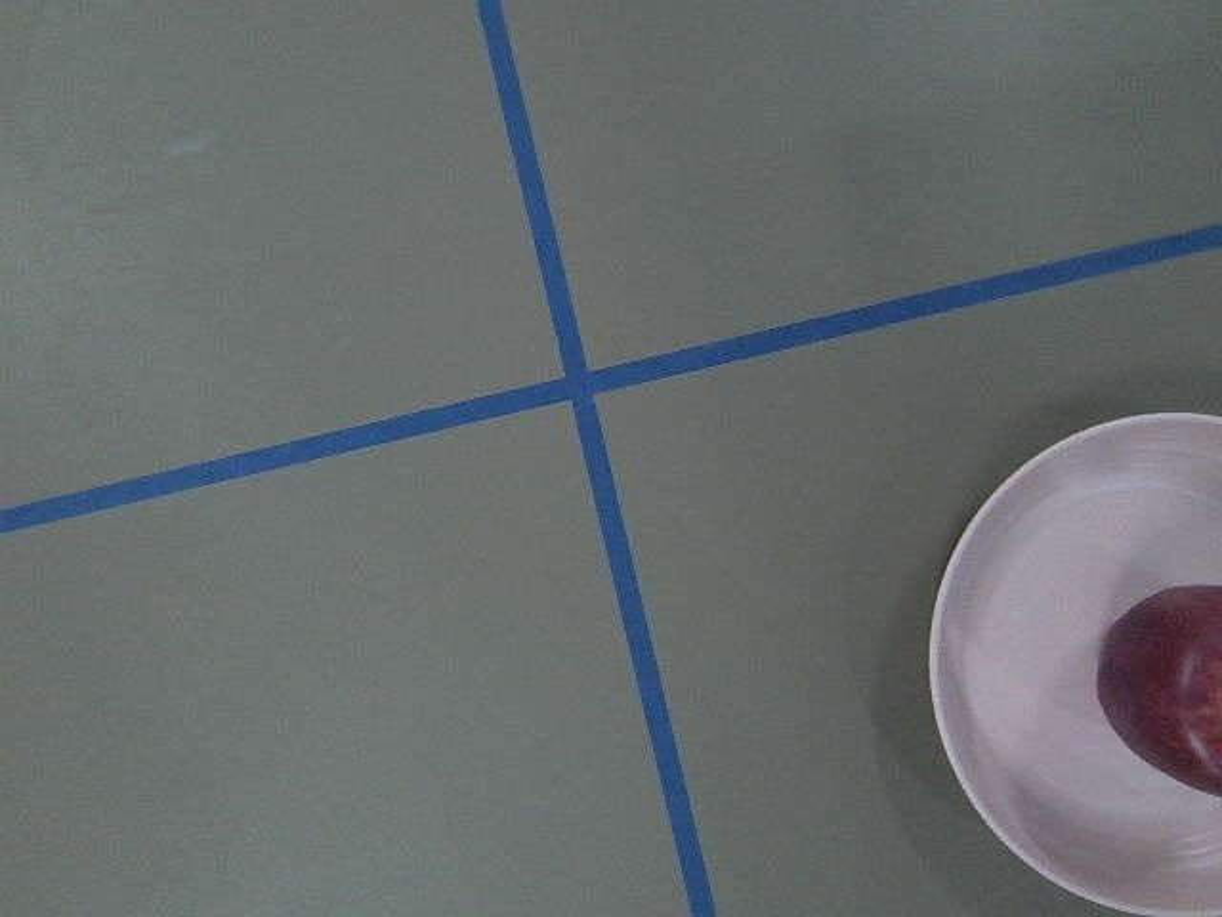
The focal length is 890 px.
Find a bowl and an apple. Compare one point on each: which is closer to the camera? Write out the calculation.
Bowl: at (1110, 520), depth ≈ 37.3 cm
Apple: at (1159, 658), depth ≈ 32.4 cm
Compare the depths: 32.4 < 37.3
Closer: apple
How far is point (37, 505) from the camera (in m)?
0.386
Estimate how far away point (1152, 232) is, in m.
0.385
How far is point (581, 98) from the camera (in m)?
0.390
